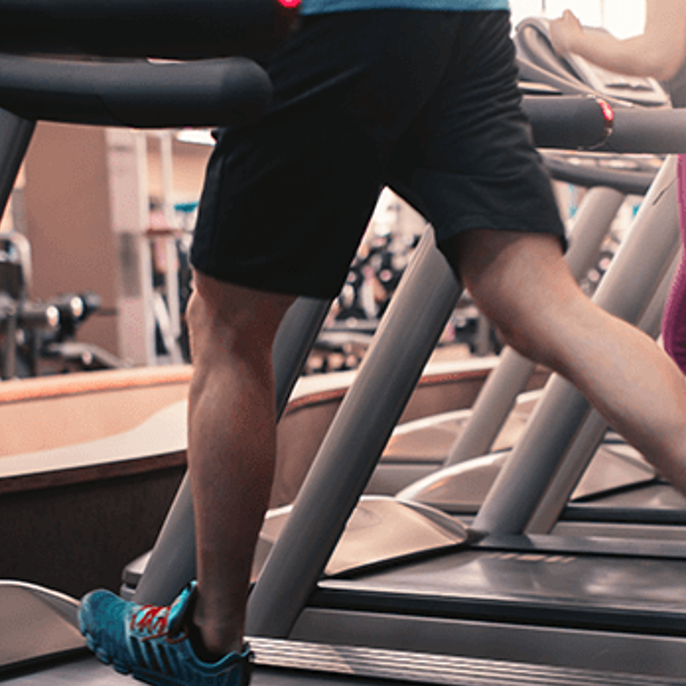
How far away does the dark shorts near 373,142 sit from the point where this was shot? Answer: Approximately 2474 millimetres.
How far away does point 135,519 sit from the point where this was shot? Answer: Approximately 4591 millimetres.
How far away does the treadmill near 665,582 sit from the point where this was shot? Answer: Approximately 3792 millimetres.
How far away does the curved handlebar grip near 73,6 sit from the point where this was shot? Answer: Approximately 1831 millimetres.
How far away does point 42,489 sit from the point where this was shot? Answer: Approximately 4295 millimetres.
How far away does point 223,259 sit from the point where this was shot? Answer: Approximately 2473 millimetres.
